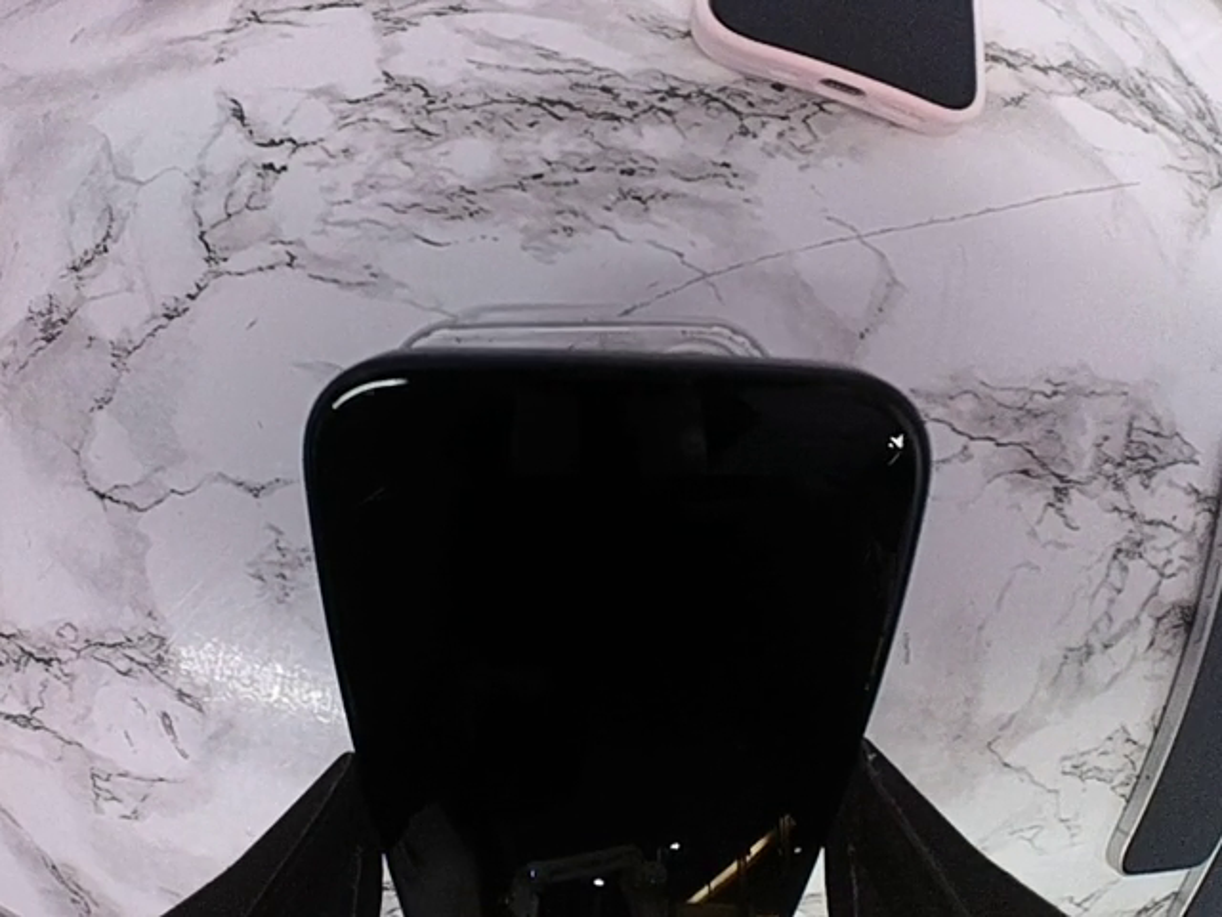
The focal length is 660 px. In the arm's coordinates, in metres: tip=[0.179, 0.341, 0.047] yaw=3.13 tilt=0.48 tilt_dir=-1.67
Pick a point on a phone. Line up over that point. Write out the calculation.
Phone: pixel (902, 62)
Where the gripper would land: (602, 787)
Offset right in the picture: about 0.074 m
Offset up in the picture: about 0.145 m
Picture right, in the arm's axes = (cos(yaw), sin(yaw)) = (cos(3.13), sin(3.13)) = (-1.000, 0.012)
Picture up, in the arm's axes = (-sin(yaw), cos(yaw)) = (-0.012, -1.000)
Move = offset right * picture right + offset up * picture up = 0.074 * (-1.000, 0.012) + 0.145 * (-0.012, -1.000) = (-0.076, -0.144) m
Goal = tip + move = (0.179, 0.341) + (-0.076, -0.144) = (0.103, 0.197) m
Distance to move = sqrt((-0.076)^2 + (-0.144)^2) = 0.163 m
Already lined up (within 0.02 m)? 0.163 >= 0.02, so no
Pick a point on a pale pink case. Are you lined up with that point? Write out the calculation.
Pale pink case: pixel (766, 62)
Where the gripper would land: (602, 787)
Offset right in the picture: about 0.039 m
Offset up in the picture: about 0.140 m
Picture right, in the arm's axes = (cos(yaw), sin(yaw)) = (cos(3.13), sin(3.13)) = (-1.000, 0.012)
Picture up, in the arm's axes = (-sin(yaw), cos(yaw)) = (-0.012, -1.000)
Move = offset right * picture right + offset up * picture up = 0.039 * (-1.000, 0.012) + 0.140 * (-0.012, -1.000) = (-0.041, -0.140) m
Goal = tip + move = (0.179, 0.341) + (-0.041, -0.140) = (0.138, 0.201) m
Distance to move = sqrt((-0.041)^2 + (-0.140)^2) = 0.146 m
Lined up (within 0.02 m)? 0.146 >= 0.02, so no
